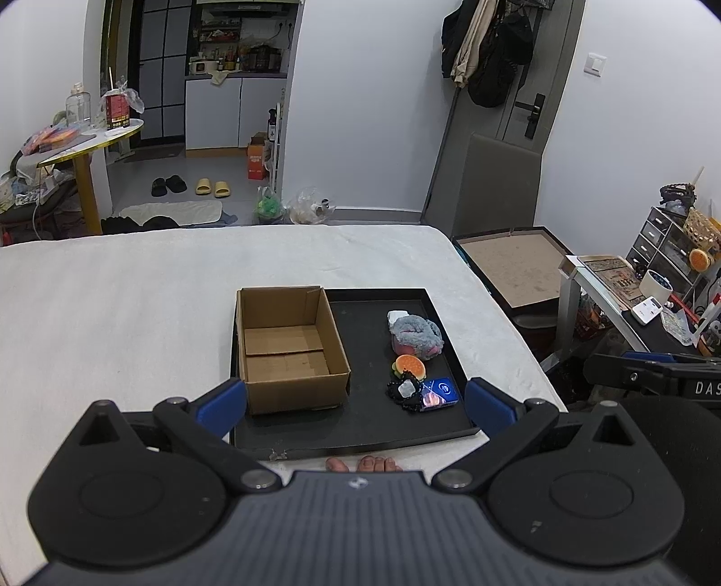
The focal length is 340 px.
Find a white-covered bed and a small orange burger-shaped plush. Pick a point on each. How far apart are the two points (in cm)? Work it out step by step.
White-covered bed: at (112, 315), depth ≈ 56.2 cm
Small orange burger-shaped plush: at (408, 365), depth ≈ 56.2 cm
Difference in the image plane ≈ 60.0 cm
Depth difference = 56.2 - 56.2 = 0.0 cm
Straight-line distance = √(difference in the image plane² + depth difference²) = √(60.0² + 0.0²) = 60.0 cm
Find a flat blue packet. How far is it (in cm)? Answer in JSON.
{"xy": [440, 393], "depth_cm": 53.6}
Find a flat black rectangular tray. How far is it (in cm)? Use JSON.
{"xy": [361, 423], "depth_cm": 49.3}
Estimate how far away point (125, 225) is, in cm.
137.5
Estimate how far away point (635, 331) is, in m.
0.429
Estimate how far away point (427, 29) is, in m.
1.253
